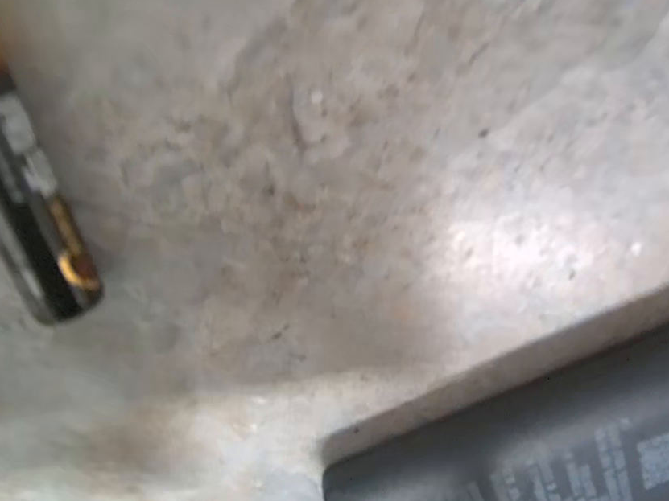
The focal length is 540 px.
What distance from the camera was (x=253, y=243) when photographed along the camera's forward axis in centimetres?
8.4

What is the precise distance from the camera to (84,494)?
0.104 m

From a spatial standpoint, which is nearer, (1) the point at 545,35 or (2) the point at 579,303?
(1) the point at 545,35

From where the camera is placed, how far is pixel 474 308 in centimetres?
9.3

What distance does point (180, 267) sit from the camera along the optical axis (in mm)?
85

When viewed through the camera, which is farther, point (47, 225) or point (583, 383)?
point (583, 383)

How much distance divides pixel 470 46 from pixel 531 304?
0.144ft

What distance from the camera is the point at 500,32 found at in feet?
0.242

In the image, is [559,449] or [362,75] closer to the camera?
[362,75]

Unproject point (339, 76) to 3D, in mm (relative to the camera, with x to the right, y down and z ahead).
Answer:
(1, -22, 74)

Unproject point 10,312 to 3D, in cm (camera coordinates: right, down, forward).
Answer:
(-5.0, 0.9, 8.6)

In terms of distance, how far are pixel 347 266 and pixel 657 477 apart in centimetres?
7.2

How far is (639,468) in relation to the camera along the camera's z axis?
99 mm

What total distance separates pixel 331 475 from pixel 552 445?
4.1cm

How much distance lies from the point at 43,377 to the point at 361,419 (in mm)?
56

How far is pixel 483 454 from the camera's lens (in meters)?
0.095

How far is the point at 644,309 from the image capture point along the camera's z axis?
0.318 ft

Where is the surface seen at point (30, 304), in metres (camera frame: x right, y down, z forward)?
(-0.042, 0.007, 0.075)

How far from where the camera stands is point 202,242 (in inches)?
3.28

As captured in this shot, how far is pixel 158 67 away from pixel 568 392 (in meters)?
0.082

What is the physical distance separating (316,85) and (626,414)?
7.5 cm
